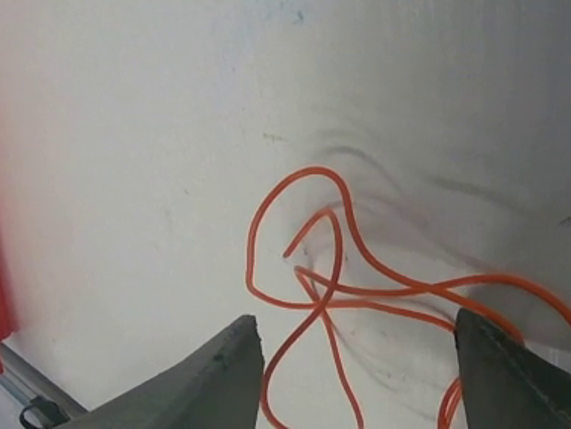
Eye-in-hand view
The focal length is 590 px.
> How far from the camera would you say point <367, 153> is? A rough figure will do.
approximately 6 inches
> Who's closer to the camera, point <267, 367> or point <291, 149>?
point <291, 149>
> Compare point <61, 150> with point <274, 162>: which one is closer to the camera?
point <274, 162>
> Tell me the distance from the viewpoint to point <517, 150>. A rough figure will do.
approximately 5 inches
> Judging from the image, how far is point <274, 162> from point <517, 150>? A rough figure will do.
approximately 3 inches
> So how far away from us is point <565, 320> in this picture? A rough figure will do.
approximately 5 inches
